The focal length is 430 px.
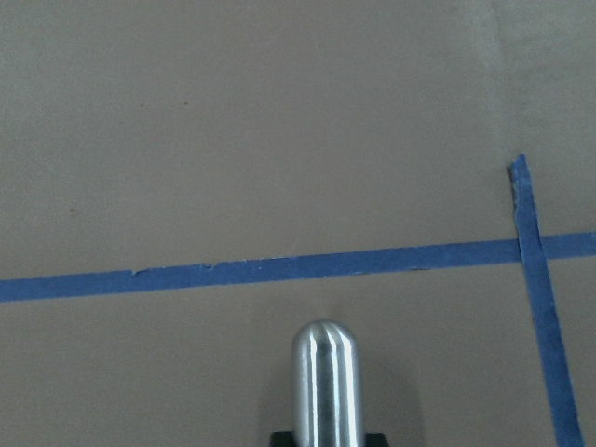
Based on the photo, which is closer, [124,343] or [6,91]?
[124,343]

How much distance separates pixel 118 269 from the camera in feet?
0.617

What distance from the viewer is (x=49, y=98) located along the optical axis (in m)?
0.209

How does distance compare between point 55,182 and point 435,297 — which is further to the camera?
point 55,182

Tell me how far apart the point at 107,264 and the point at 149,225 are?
24 millimetres

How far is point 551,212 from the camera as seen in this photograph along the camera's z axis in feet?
0.595

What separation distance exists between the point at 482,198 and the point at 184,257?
13.0cm

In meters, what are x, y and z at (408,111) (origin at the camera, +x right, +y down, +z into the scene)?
(0.050, -0.052, 0.196)

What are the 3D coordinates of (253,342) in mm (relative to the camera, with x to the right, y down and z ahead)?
(-18, 48, 177)

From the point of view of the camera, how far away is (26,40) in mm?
217

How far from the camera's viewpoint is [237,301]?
18.2 cm

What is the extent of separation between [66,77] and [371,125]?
14.9 cm

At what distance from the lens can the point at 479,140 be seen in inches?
7.50

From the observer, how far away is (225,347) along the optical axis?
0.583ft

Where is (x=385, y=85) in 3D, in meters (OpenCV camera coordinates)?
(0.040, -0.065, 0.199)

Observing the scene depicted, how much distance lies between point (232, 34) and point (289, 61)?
0.105 ft

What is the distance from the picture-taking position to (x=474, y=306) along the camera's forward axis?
175 mm

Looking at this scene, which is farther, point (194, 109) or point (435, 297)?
point (194, 109)

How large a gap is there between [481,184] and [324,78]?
0.085 meters

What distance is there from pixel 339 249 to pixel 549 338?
0.090 meters

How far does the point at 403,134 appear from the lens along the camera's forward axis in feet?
0.634
